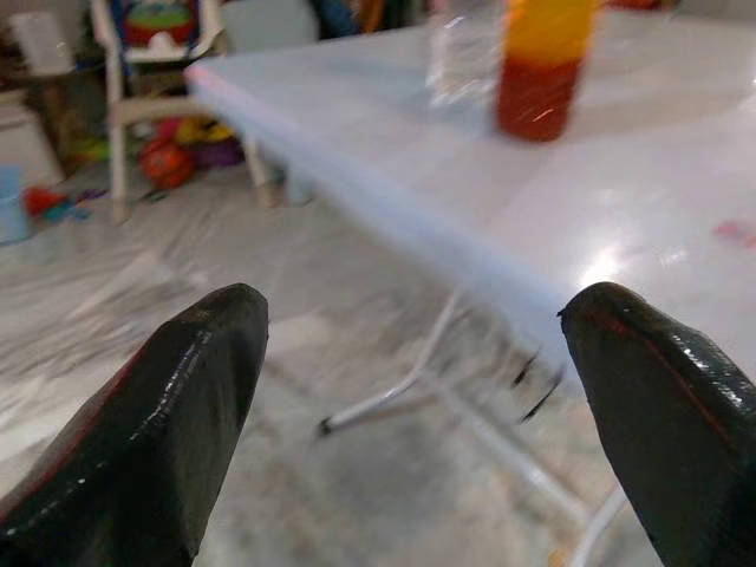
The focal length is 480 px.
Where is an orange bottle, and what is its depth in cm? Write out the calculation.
Location: (549, 30)
Edge pixels: (504, 62), (579, 72)
Span in the image = sqrt((579 - 504)**2 + (72 - 62)**2) = 76 px
Actual span ~ 5.4 cm
Distance from the camera = focal length * actual span / span in the image = 480 * 5.4 / 76 = 34.1 cm
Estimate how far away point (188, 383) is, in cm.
6.5
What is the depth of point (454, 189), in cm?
33.5
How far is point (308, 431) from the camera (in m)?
0.998
